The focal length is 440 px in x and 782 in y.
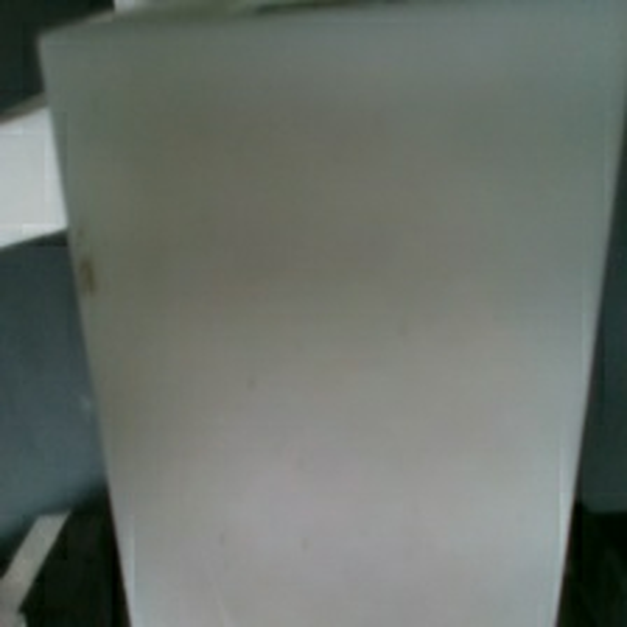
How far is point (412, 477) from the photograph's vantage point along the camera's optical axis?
50 millimetres

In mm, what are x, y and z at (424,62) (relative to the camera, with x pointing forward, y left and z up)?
(40, -9, 12)

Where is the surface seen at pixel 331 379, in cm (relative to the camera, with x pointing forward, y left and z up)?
(4.7, -0.1, -0.4)

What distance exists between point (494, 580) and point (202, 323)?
37mm

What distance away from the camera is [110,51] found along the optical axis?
0.040 metres

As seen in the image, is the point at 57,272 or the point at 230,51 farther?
the point at 57,272

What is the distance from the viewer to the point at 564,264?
0.043 meters

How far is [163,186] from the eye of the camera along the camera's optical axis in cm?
4.3

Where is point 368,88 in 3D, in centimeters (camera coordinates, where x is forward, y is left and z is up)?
(4.0, -0.5, 1.1)

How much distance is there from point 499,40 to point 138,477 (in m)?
0.045

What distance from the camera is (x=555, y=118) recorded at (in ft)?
0.132

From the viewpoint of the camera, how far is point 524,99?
0.131 feet

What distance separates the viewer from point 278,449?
0.050 m

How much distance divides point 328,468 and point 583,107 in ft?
0.105

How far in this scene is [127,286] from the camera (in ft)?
0.152

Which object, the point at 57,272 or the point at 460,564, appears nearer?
the point at 460,564

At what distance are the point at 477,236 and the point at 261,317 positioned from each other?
0.072 feet

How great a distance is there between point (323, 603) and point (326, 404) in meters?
0.016

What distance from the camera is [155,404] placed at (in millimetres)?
49

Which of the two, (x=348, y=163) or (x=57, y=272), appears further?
(x=57, y=272)
